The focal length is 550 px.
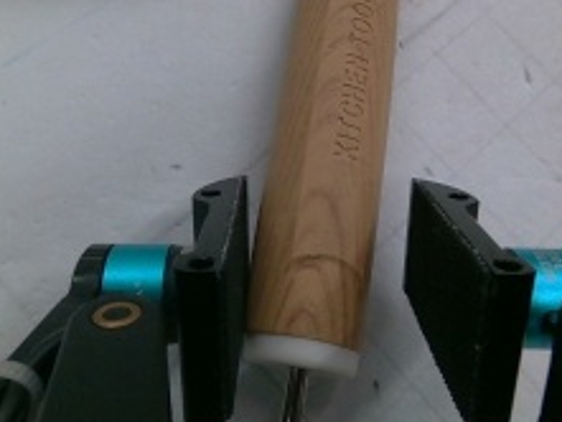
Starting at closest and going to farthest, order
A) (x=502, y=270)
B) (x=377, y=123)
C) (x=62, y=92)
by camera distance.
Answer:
(x=502, y=270), (x=377, y=123), (x=62, y=92)

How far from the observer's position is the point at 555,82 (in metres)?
0.134

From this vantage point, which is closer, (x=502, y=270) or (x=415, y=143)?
(x=502, y=270)

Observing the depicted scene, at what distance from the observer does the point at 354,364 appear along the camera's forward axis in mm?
82

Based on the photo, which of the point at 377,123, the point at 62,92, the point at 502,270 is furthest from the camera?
the point at 62,92

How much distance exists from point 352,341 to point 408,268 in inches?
0.93

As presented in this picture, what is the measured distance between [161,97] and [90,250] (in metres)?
0.048

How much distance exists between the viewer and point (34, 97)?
0.113 m

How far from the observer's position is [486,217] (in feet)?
0.393

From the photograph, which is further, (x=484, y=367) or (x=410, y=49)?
(x=410, y=49)

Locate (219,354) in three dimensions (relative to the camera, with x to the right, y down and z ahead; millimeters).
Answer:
(-8, 18, 71)

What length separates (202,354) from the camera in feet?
0.233

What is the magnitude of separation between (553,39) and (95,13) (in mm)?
111

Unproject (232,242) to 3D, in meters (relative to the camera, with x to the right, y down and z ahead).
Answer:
(-0.007, 0.004, 0.077)

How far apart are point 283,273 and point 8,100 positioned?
7.1cm

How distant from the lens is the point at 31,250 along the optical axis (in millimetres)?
104

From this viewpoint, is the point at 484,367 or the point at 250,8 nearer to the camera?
the point at 484,367

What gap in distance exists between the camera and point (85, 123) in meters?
0.113

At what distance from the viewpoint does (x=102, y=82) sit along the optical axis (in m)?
0.116

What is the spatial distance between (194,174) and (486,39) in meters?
0.079

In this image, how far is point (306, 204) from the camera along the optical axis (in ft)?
0.281

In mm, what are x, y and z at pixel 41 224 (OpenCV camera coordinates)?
(-46, 3, 105)

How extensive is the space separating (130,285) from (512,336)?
0.166ft
